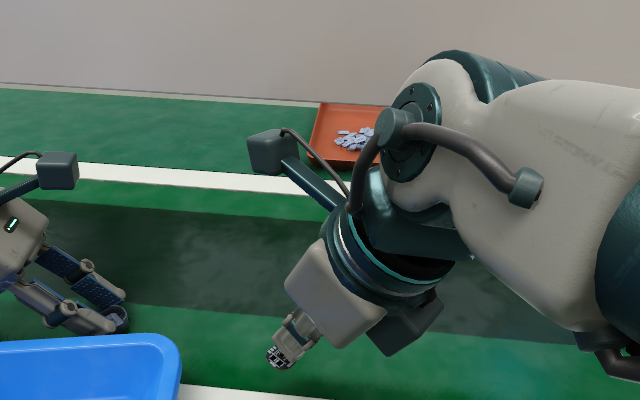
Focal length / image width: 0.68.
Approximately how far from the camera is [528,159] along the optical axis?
0.396 feet

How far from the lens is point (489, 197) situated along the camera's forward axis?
132mm

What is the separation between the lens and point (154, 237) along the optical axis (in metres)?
0.553

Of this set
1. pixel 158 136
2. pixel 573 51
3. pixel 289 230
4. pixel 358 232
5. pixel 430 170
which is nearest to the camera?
pixel 430 170

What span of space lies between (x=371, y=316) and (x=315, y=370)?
8.08 inches

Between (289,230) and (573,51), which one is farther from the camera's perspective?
(289,230)

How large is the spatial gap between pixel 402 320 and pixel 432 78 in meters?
0.129

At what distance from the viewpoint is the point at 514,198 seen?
118mm

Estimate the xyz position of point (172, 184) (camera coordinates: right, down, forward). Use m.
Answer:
(-0.220, -0.023, 0.658)

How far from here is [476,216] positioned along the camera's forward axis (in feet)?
0.447

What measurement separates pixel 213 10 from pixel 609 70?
0.252 metres

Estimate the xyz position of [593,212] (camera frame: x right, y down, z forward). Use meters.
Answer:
(0.063, 0.003, 0.102)

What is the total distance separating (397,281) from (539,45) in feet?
0.588

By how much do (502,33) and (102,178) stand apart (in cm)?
59.5

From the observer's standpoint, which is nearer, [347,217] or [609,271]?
[609,271]

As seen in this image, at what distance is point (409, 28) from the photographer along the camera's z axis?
27.5 centimetres

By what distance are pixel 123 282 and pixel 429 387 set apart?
1.097 feet

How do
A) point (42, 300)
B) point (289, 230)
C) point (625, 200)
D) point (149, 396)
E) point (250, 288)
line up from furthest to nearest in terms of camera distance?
point (289, 230)
point (250, 288)
point (42, 300)
point (149, 396)
point (625, 200)

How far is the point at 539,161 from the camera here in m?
0.117

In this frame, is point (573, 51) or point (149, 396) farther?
point (149, 396)

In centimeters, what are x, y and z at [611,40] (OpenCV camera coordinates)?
(17.7, -9.7, 26.8)

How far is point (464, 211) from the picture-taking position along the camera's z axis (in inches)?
5.57

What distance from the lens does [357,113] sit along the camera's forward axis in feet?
2.995
